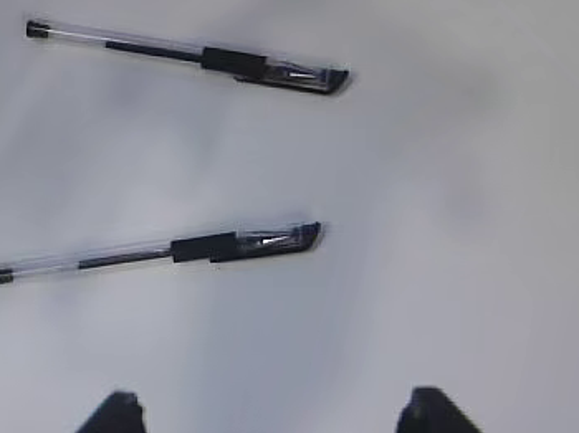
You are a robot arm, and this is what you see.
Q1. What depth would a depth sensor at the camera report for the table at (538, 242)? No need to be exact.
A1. approximately 372 millimetres

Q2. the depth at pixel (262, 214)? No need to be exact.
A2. approximately 375 millimetres

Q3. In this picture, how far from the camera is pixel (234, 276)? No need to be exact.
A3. approximately 372 millimetres

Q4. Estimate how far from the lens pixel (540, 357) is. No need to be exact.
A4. approximately 365 millimetres

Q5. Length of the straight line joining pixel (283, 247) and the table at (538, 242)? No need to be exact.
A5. approximately 116 millimetres

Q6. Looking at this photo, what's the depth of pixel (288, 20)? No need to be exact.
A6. approximately 387 millimetres

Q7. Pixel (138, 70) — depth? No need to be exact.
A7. approximately 385 millimetres

